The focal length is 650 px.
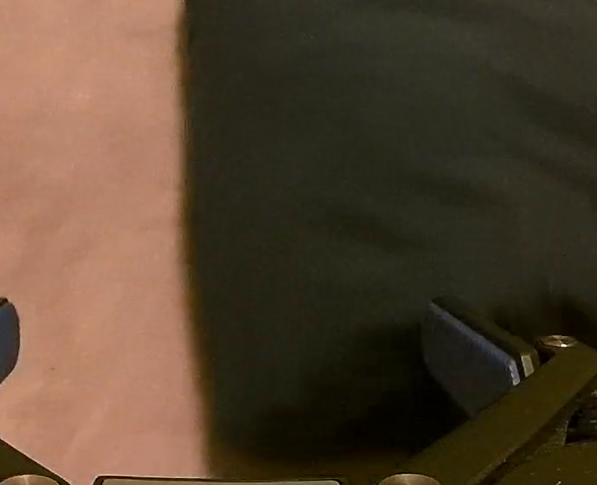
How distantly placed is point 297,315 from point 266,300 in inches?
0.63

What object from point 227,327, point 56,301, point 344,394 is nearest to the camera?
point 344,394

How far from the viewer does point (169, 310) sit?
0.274 meters

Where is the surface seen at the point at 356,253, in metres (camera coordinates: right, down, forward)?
(0.017, 0.003, 0.193)

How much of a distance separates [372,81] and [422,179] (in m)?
0.047

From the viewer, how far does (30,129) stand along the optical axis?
0.330 metres

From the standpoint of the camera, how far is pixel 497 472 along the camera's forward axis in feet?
0.241

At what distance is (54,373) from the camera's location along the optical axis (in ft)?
0.819

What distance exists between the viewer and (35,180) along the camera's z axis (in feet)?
1.014

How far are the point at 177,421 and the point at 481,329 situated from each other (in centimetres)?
15.7

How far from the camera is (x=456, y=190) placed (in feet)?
0.643

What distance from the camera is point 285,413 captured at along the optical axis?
0.640 feet

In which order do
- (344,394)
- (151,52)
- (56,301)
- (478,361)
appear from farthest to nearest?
(151,52)
(56,301)
(344,394)
(478,361)

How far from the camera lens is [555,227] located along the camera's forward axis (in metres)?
0.192

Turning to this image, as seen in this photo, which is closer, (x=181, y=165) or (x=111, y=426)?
(x=111, y=426)

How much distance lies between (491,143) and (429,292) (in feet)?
0.195

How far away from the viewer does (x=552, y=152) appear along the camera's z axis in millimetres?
207

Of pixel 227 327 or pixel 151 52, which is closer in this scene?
pixel 227 327

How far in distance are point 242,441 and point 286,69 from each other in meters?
0.139

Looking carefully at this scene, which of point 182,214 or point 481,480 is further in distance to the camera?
point 182,214

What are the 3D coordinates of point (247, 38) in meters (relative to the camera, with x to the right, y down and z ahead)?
(-0.021, -0.087, 0.267)

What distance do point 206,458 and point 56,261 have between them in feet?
0.379

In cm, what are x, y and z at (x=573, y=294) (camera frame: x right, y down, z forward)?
(8.3, 1.8, 18.2)
